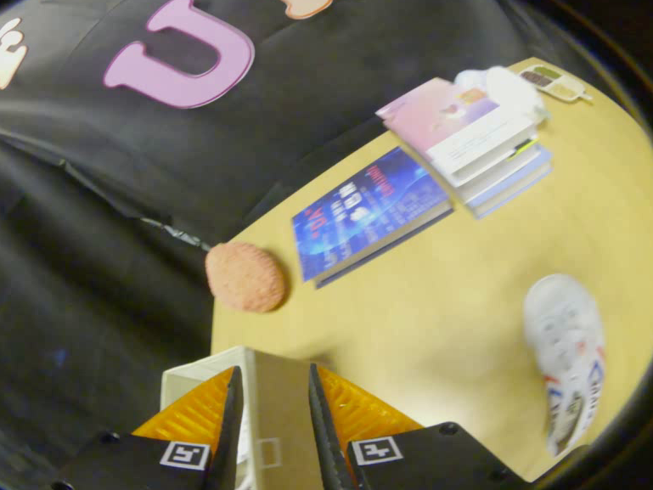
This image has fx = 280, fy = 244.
How far from the camera would you say the storage box near (269, 412) is? In cm, please. Number only.

20.9

what is distance of the spot at pixel (207, 453) to the camera
In cm, please. Number only.

5.3

Let me know the depth of the blue book near (367, 215). In cm, please. Number only.

43.2

Estimate depth: the spot at pixel (218, 126). In cm, please. Number only.

58.4

At what distance from the camera does the tabletop near (447, 322) appear? In cm, please. Number only.

30.7

